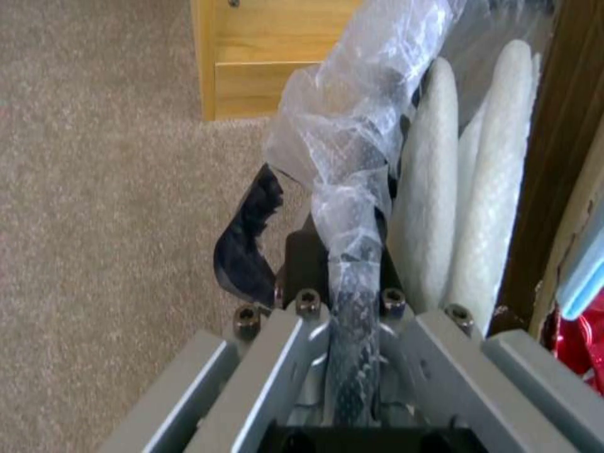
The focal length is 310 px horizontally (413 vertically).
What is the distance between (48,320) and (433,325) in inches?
16.28

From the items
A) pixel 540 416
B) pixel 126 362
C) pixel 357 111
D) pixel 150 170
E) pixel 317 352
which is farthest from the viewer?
pixel 150 170

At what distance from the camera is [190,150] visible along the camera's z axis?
1.409ft

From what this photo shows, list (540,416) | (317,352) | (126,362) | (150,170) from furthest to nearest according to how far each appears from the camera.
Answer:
(150,170) → (126,362) → (317,352) → (540,416)

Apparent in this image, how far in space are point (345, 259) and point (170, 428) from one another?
61 mm

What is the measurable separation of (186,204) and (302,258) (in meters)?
0.339

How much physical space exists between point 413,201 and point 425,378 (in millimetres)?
54

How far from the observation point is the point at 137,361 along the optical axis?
1.155 feet

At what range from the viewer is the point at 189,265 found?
1.283 ft

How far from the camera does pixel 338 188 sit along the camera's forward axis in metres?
0.109

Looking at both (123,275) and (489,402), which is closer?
(489,402)

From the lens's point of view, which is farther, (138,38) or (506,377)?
(138,38)

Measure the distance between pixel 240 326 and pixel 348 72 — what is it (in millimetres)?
83

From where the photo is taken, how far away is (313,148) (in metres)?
0.117

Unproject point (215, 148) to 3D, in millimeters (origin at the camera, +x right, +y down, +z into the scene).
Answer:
(-122, -88, 439)

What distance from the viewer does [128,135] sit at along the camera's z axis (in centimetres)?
41.3

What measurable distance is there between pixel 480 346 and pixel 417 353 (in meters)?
0.017

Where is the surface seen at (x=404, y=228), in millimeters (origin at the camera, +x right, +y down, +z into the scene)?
(41, 0, 121)

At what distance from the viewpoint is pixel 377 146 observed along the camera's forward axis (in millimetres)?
112

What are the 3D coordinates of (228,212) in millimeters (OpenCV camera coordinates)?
(-100, -18, 420)

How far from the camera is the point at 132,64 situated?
17.35 inches

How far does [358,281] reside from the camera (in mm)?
98

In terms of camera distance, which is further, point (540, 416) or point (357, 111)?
point (357, 111)
